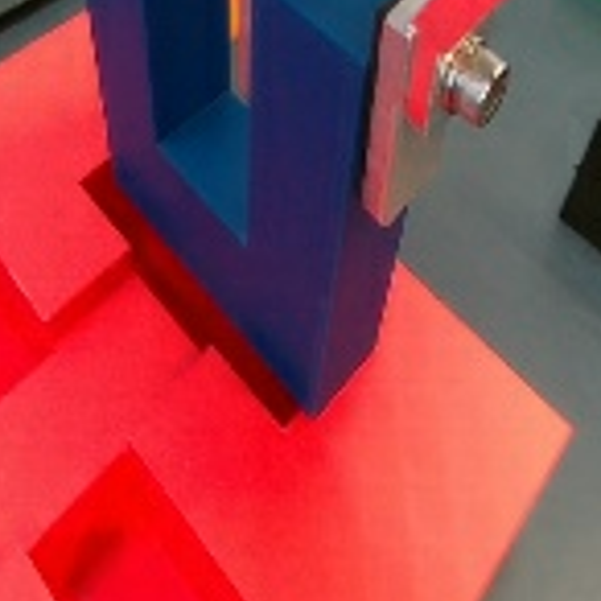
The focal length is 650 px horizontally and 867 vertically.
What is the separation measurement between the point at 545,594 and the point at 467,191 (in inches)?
5.82

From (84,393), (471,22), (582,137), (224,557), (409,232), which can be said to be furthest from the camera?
(582,137)

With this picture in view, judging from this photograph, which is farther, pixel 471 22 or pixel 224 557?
pixel 224 557

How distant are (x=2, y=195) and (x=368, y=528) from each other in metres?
0.151

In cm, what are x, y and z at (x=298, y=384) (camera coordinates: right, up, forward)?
(-0.1, -1.8, 18.4)

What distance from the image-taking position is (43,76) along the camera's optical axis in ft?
0.834

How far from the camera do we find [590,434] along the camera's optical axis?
0.262m

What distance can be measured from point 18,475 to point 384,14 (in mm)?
145

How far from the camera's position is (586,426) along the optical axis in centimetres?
26.4

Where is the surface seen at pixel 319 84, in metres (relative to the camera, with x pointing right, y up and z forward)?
(0.004, 0.033, 0.129)

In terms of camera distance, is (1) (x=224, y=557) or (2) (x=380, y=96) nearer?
(2) (x=380, y=96)

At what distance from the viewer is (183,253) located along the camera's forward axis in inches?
8.16

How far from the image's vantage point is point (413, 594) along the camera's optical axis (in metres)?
0.174

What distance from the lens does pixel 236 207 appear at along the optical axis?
7.26 inches

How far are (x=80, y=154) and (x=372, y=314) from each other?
122 millimetres

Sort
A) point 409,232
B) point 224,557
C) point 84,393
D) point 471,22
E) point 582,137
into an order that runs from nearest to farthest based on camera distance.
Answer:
1. point 471,22
2. point 224,557
3. point 84,393
4. point 409,232
5. point 582,137

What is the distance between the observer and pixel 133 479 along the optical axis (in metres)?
0.203

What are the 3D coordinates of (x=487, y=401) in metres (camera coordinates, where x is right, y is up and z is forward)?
(0.058, -0.023, 0.202)

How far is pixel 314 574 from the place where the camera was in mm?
174

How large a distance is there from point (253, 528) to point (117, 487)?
0.050 metres

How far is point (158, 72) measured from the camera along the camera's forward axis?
7.17 inches

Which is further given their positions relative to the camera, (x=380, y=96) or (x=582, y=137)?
(x=582, y=137)

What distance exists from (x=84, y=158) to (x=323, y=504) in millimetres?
130
